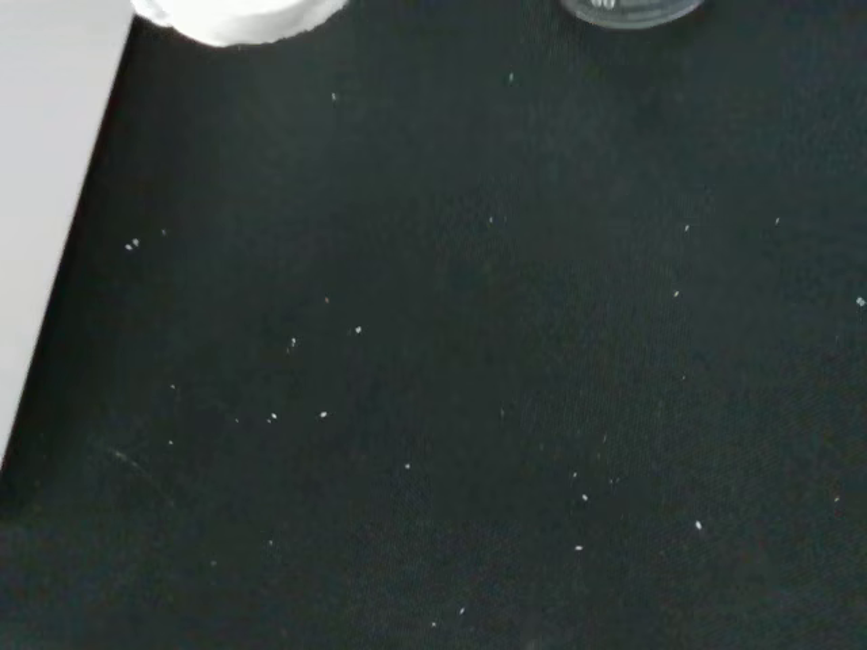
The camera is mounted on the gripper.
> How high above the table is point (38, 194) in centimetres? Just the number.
2.2
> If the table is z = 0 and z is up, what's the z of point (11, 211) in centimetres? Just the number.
2.9
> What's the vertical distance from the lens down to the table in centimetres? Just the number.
18.9
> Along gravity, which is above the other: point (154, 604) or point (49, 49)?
point (49, 49)
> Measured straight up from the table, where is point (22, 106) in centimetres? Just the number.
3.5
